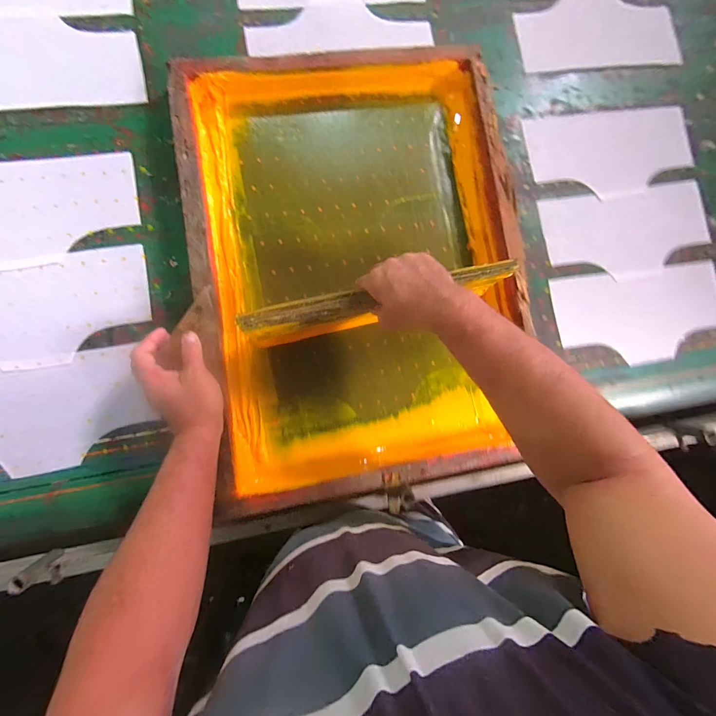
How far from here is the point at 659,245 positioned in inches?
23.44

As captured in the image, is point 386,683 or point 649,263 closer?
point 386,683

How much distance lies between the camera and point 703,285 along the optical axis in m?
0.593

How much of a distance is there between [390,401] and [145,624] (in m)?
0.377

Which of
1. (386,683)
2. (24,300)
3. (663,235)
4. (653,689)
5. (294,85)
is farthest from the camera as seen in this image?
(663,235)

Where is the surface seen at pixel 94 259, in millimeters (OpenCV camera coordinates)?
(-414, -155, 495)

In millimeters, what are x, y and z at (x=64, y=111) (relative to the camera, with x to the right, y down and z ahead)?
(-466, -391, 502)

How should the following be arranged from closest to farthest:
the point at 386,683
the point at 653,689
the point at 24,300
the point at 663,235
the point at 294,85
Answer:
the point at 653,689 < the point at 386,683 < the point at 24,300 < the point at 294,85 < the point at 663,235

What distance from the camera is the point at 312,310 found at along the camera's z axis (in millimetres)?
406

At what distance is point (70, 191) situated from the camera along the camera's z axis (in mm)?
502

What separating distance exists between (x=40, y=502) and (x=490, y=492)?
837 millimetres

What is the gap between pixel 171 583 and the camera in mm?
312

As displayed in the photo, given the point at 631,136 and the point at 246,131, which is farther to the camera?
the point at 631,136

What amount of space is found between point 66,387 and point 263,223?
15.36 inches

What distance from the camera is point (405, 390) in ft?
1.711

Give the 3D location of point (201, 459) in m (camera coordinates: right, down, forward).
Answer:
(-0.186, 0.121, 0.376)

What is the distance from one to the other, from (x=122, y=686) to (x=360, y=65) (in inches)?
32.50

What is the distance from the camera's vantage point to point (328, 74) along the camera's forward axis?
1.730 feet

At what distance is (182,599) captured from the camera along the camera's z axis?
0.314 m

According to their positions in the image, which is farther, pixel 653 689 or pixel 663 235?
pixel 663 235

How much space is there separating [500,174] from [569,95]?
0.273m

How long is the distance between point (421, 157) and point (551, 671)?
66.1 cm

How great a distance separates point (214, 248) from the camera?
50.5 centimetres
